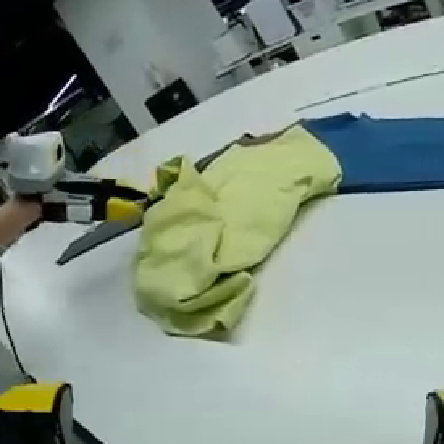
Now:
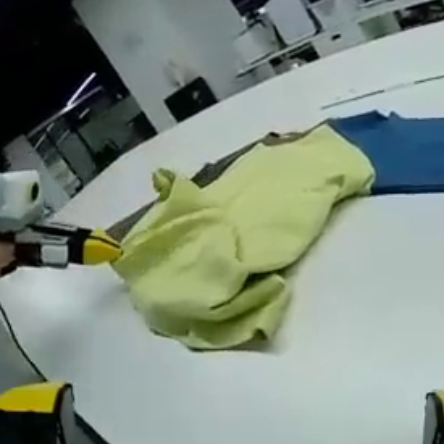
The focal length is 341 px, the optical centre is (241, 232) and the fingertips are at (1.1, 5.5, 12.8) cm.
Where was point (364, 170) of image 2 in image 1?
[331, 170]
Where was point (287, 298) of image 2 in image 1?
[251, 294]
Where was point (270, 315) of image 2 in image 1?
[233, 309]
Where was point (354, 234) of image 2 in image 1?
[321, 232]
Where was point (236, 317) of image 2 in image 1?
[203, 309]
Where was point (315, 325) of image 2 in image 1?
[282, 319]
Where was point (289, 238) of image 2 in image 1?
[259, 236]
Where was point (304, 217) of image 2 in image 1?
[273, 216]
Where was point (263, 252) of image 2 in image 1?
[235, 250]
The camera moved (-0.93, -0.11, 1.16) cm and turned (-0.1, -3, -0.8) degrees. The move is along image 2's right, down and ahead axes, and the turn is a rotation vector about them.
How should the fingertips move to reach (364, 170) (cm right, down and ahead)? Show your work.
In image 1: (331, 170)
Lens distortion: too large to triangulate
Estimated depth ~ 29.9 cm
Right of the camera ~ 11.3 cm
Down from the camera ~ -5.8 cm
From the fingertips = (right, down, depth) - fingertips = (11.3, -5.8, 29.9) - (1.1, 5.5, 12.8) = (10.2, -11.3, 17.1) cm
Between the fingers? no
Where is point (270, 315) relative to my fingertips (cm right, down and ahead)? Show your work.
In image 1: (233, 309)
Lens distortion: too large to triangulate
Estimated depth ~ 22.0 cm
Right of the camera = (x - centre x) * depth / focal length = (270 - 241) * 22.0 / 341 = 1.9 cm
Down from the camera = (y - centre y) * depth / focal length = (315 - 232) * 22.0 / 341 = 5.4 cm
From the fingertips = (right, down, depth) - fingertips = (1.9, 5.4, 22.0) - (1.1, 5.5, 12.8) = (0.8, -0.1, 9.2) cm
Between the fingers? no
